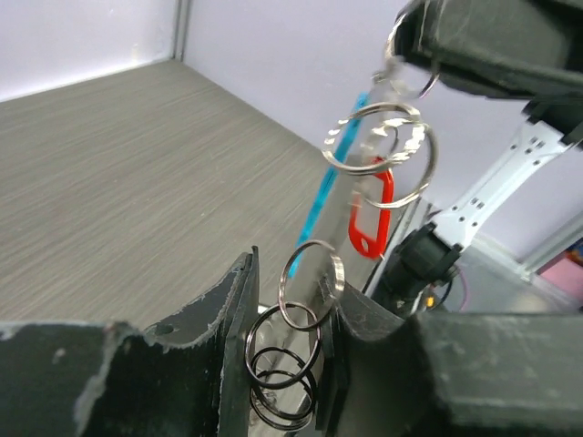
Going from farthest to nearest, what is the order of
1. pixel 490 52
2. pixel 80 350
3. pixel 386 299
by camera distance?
pixel 386 299, pixel 490 52, pixel 80 350

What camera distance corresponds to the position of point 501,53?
0.105 meters

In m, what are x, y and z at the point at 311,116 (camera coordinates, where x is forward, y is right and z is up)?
(0.863, 0.045, 0.252)

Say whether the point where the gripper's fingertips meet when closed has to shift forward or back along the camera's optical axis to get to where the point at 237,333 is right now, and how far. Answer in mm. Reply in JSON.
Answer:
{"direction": "back", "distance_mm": 65}

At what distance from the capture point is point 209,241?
0.563 metres

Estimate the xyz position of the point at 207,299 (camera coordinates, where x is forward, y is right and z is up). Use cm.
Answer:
(9.5, -2.3, -2.1)

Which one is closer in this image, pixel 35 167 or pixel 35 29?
pixel 35 167

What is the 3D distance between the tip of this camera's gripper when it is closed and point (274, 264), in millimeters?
431

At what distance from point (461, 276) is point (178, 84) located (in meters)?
0.767

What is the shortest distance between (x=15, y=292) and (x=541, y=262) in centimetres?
94.5

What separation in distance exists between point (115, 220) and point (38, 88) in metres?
0.366

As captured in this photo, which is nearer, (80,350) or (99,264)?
(80,350)

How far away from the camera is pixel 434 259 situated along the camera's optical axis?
0.521 m

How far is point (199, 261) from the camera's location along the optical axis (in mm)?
531

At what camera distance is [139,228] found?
0.536 metres

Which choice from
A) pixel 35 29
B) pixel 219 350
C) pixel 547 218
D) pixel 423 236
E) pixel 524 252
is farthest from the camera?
pixel 524 252

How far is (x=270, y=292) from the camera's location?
536mm

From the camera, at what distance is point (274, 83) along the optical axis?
34.06 inches

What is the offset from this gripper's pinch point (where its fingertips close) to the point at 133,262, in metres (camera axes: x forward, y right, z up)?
(0.345, -0.218, -0.040)

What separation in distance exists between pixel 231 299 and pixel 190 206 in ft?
1.743

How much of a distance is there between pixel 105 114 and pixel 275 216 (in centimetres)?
39.0

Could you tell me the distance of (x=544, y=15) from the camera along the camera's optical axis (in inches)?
4.32

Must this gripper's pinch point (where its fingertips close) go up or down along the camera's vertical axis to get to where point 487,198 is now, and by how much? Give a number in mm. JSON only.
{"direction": "up", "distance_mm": 48}

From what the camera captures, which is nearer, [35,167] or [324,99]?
[35,167]

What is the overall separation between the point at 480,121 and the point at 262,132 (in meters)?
0.460

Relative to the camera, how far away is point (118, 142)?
0.649 m

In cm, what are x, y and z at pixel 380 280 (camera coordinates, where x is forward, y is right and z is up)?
(61.2, 15.0, -10.3)
